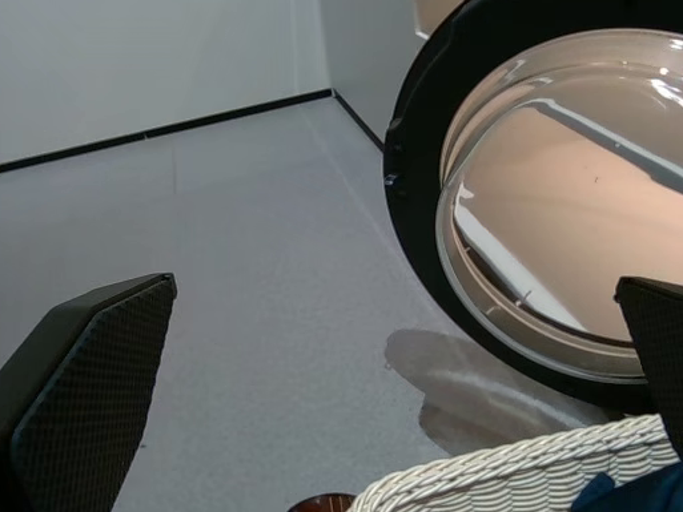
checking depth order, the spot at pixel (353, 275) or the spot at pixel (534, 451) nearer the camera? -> the spot at pixel (534, 451)
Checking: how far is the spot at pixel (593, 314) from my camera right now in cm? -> about 42 centimeters
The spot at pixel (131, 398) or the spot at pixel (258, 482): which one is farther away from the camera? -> the spot at pixel (258, 482)
